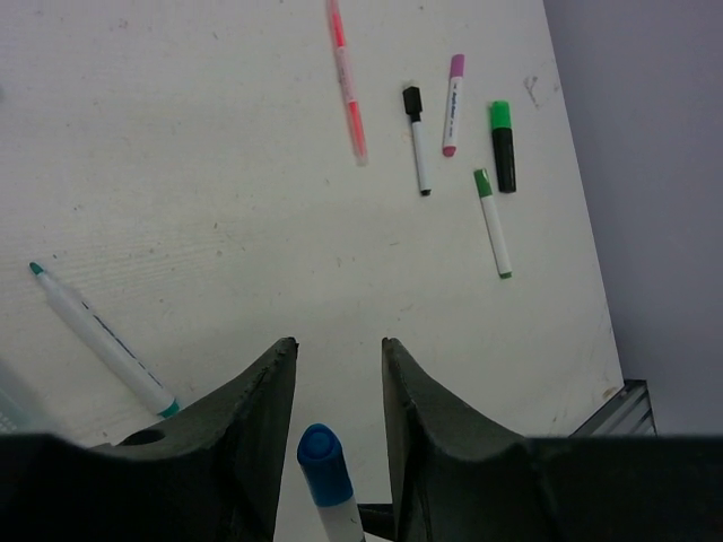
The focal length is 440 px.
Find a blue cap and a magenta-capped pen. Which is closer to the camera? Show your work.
Blue cap: at (320, 454), depth: about 12.1 cm
Magenta-capped pen: at (458, 61), depth: about 47.6 cm
Depths: 12.1 < 47.6
Closer: blue cap
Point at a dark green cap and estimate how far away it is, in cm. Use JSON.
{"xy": [501, 107], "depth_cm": 50.5}
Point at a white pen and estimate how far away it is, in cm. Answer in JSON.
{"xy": [63, 299], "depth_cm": 22.9}
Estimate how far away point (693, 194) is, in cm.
58.7
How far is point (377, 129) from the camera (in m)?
0.398
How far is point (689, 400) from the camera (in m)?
0.634
